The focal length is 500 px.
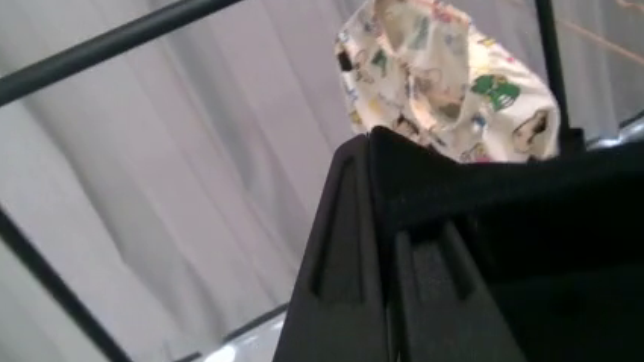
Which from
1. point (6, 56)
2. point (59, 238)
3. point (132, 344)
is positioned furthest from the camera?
point (132, 344)

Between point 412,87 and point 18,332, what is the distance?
143.5 cm

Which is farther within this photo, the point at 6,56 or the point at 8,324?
the point at 8,324

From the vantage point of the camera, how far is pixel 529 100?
471 mm

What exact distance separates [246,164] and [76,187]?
0.467 m

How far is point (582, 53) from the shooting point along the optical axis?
1650 millimetres

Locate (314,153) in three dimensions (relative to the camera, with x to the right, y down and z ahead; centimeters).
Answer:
(-2.3, -8.6, 155.2)

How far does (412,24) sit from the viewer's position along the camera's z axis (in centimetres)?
56.2

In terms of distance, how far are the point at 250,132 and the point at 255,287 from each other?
535mm

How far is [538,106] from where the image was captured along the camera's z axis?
467 millimetres

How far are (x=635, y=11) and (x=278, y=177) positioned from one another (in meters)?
1.364

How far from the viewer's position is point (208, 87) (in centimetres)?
136.5

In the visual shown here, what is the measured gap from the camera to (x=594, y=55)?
65.36 inches

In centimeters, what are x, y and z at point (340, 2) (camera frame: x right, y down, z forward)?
(5.1, -49.7, 134.9)

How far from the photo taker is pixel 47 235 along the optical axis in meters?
1.372

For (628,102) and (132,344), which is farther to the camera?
(628,102)

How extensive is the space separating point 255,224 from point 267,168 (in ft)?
0.627

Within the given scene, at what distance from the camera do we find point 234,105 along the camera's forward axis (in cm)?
141.3

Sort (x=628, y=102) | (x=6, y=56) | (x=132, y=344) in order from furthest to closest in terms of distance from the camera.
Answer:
(x=628, y=102) > (x=132, y=344) > (x=6, y=56)

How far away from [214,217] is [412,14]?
1108mm

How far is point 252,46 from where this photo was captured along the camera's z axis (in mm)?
1356

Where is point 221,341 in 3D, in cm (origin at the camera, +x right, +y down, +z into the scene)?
(-33.1, 53.3, 165.9)

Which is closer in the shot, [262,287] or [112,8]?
[112,8]
